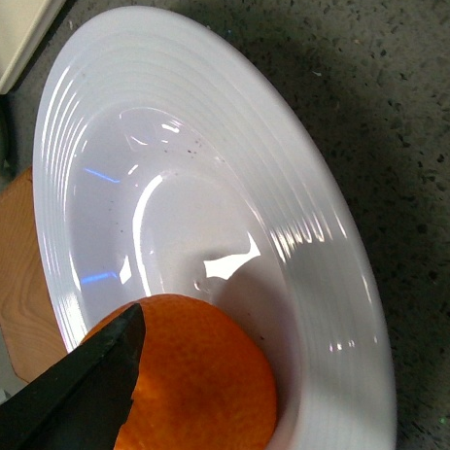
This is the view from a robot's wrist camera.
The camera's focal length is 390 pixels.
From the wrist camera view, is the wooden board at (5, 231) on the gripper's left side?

Yep.

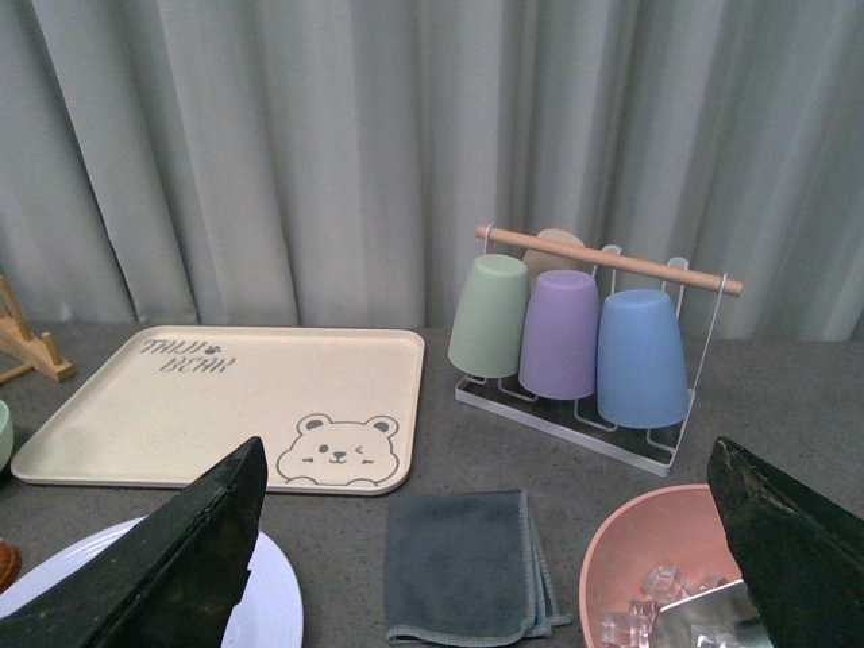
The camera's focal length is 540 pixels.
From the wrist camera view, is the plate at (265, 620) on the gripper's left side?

Yep.

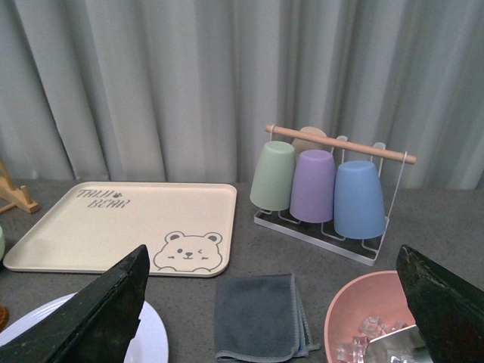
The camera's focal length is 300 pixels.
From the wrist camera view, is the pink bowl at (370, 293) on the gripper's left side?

Nope.

